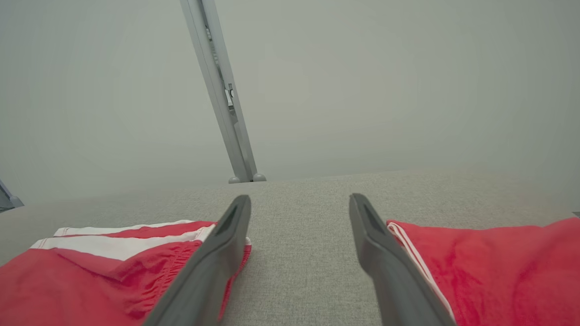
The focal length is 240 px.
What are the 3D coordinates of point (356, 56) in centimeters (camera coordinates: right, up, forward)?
(16.4, 26.1, 61.2)

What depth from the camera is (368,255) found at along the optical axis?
0.082 metres

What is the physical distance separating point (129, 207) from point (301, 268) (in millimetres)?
341

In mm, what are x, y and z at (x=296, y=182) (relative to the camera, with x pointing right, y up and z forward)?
(11, -33, 411)

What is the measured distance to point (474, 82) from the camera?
22.85 inches

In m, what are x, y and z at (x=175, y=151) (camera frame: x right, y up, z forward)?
(-0.355, 0.034, 0.771)

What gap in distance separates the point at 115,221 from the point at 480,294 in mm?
464

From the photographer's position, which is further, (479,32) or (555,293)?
(479,32)

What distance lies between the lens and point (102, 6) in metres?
0.667

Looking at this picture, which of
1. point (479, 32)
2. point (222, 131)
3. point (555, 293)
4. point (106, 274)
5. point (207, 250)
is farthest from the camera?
point (222, 131)

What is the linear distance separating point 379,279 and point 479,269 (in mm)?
164

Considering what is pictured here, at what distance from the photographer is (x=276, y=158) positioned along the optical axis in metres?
0.734

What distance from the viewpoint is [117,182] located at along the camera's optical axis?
84.1 cm

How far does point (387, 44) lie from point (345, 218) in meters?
0.489

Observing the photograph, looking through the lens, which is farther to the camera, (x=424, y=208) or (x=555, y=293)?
(x=424, y=208)

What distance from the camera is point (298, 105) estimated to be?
2.210 ft

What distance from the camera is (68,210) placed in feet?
1.439

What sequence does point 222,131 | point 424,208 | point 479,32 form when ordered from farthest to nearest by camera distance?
point 222,131, point 479,32, point 424,208

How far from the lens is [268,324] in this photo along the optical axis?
0.185 m

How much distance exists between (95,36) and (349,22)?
0.686 metres

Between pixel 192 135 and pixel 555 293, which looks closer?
pixel 555 293

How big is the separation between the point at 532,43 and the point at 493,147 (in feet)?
0.813

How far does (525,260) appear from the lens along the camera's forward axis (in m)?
0.172
